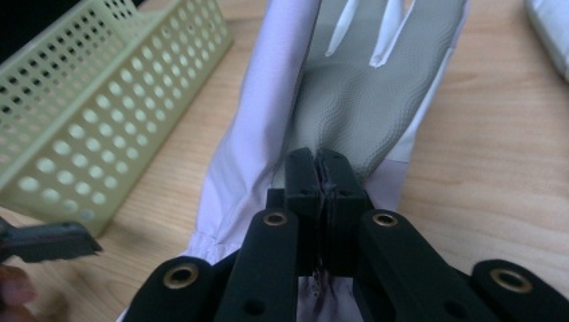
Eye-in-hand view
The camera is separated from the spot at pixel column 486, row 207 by 6.2in.
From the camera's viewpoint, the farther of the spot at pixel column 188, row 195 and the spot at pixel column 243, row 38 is the spot at pixel column 243, row 38.
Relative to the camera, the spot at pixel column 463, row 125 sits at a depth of 7.5in.
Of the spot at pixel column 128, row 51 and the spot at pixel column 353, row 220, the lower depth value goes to the spot at pixel column 353, row 220.
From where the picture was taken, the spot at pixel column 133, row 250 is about 8.5in away.
